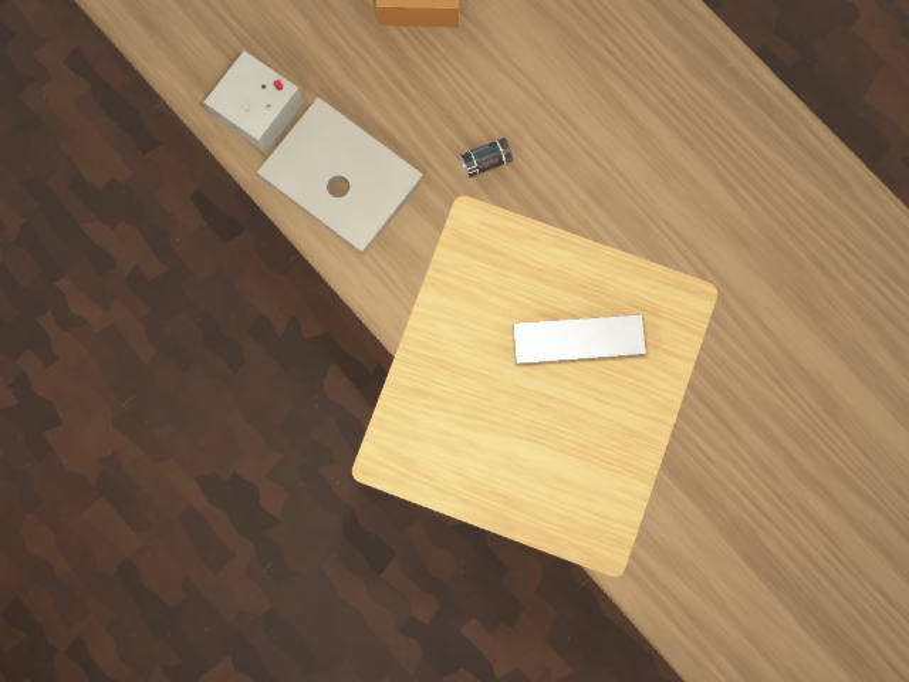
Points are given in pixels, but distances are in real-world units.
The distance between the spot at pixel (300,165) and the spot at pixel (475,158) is 7.2 inches.
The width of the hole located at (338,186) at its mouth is 0.9 inches.
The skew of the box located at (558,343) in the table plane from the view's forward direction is 88 deg.
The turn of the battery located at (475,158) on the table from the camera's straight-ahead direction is 71 deg.
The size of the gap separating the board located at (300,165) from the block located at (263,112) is 0.5 inches.
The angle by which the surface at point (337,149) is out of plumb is 90 deg.
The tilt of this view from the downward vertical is 8 deg.
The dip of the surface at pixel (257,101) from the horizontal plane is 1 deg.
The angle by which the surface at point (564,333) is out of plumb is 90 deg.
